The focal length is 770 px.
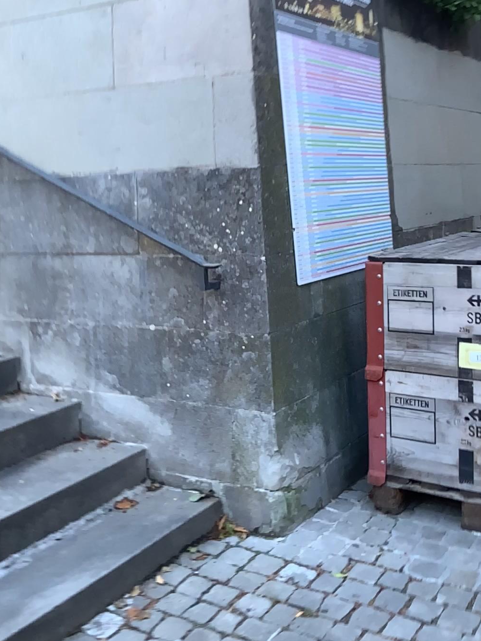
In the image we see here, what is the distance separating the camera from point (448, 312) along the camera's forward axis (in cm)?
261

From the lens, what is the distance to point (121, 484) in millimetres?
2825

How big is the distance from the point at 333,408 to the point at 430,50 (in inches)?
83.8

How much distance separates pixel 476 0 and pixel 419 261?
2.04m

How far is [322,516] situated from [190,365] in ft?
2.38

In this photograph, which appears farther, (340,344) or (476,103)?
(476,103)

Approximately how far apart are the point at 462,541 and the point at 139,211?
1.62 m

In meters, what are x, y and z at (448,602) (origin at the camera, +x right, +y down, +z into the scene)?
(0.60, 0.82, 2.29)

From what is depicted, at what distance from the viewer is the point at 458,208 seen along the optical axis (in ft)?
14.2

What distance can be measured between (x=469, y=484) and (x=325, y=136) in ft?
4.56

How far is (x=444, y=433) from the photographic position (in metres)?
2.69

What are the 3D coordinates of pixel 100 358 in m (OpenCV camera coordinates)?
(-0.55, 0.15, 3.04)

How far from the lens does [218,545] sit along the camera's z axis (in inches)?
105

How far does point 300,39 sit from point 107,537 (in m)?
1.89

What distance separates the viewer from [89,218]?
9.78 feet

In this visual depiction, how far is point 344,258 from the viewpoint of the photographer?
9.91ft

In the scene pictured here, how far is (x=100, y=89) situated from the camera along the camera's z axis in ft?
9.47

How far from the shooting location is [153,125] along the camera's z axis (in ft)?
9.11

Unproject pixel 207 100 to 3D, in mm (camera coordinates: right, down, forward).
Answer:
(-116, -773, 2648)
